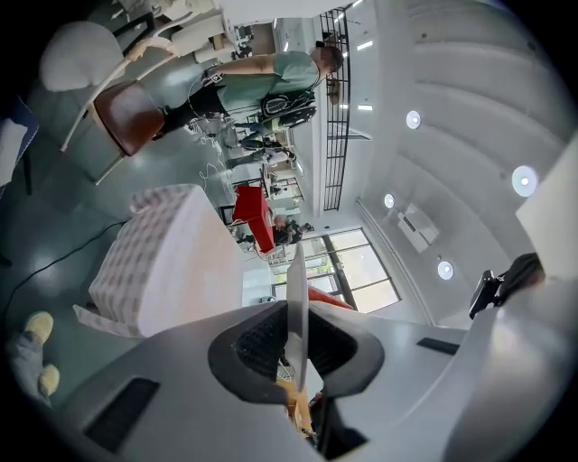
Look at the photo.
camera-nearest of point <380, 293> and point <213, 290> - point <213, 290>
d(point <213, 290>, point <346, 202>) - 21.4 ft
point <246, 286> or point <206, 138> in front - point <206, 138>
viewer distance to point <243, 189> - 6.4 ft
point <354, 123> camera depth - 16.9 ft
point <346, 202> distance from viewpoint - 20.0 ft
